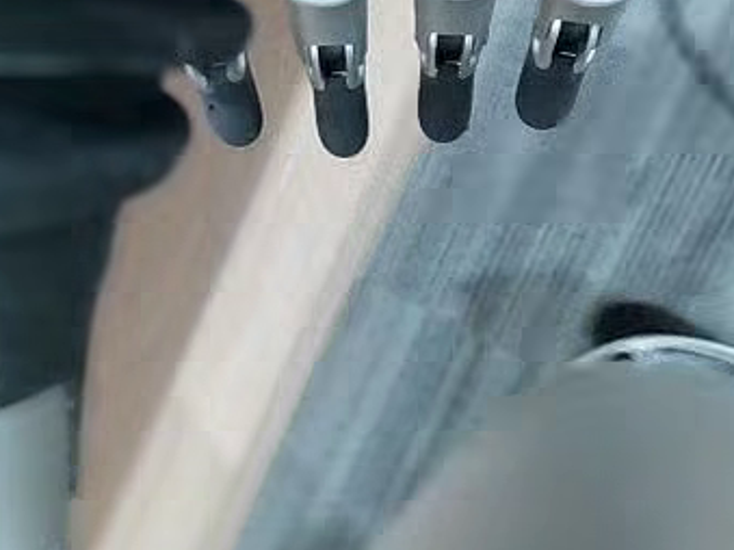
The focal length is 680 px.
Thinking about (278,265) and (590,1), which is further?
(278,265)

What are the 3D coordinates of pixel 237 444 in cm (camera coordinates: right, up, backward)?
(-12.8, -16.7, -66.0)

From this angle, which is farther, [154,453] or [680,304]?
[154,453]

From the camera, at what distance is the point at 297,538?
27.19 inches

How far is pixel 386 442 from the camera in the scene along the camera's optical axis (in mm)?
672

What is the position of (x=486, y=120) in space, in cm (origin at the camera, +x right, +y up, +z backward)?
(11.4, 15.0, -67.4)

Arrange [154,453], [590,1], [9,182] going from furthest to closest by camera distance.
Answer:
[154,453] → [590,1] → [9,182]

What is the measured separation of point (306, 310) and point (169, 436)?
192mm

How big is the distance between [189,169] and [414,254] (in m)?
0.247

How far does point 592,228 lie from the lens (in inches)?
24.83

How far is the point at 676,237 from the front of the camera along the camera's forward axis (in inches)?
23.93

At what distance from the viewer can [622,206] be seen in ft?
2.050

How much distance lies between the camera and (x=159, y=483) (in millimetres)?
677

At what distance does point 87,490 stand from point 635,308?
0.572 metres

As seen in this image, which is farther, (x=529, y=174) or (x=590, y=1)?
(x=529, y=174)

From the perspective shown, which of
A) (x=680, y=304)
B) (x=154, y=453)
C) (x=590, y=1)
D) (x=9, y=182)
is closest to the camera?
(x=9, y=182)

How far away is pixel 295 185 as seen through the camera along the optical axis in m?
0.662

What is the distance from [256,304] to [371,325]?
4.65 inches

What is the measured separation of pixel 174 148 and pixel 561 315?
23.79 inches

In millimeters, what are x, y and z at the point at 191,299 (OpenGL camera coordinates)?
(-179, -25, -685)

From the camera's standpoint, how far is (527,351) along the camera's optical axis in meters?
0.638

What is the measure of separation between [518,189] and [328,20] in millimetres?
535

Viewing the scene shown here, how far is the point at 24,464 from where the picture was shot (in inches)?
2.22
